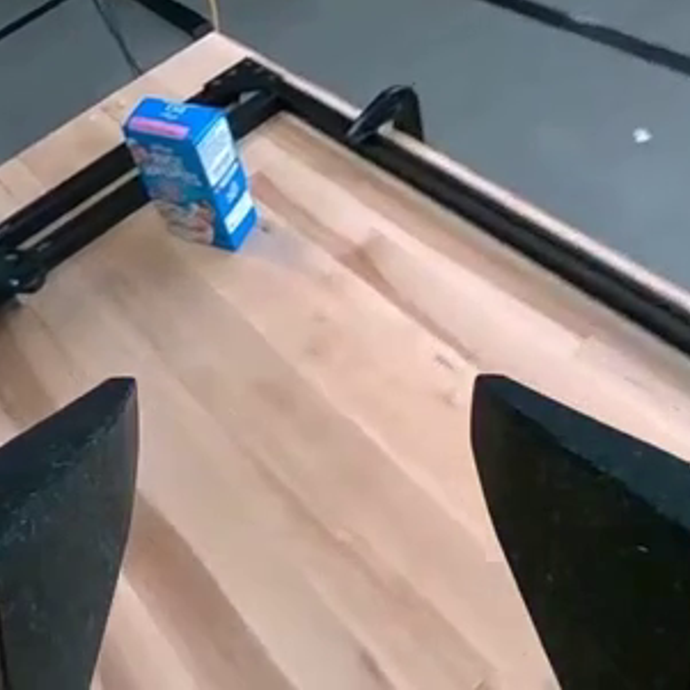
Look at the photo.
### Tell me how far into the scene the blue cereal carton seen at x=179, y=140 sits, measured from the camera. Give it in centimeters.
It's about 56.0 centimeters away.

